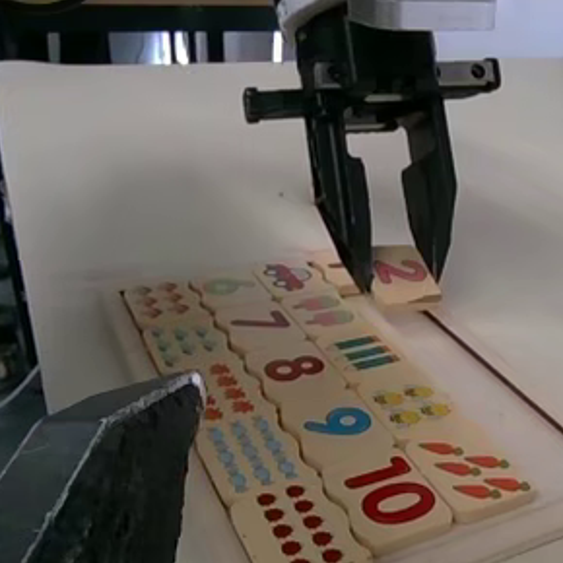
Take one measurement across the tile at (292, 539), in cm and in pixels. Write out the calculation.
Physical size ≈ 2.9 cm
Edge pixels: (251, 561), (344, 514)
Size in pixels = √((344 - 251)² + (561 - 514)²) = 104 px
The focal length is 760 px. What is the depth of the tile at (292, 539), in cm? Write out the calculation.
Depth = focal length · physical size / size in pixels = 760 · 2.9 / 104 = 21.2 cm
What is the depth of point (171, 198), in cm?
42.9
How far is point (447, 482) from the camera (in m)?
0.224
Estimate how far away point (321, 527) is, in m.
0.206
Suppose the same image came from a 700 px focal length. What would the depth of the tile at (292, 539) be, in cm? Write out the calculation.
Depth = focal length · physical size / size in pixels = 700 · 2.9 / 104 = 19.5 cm
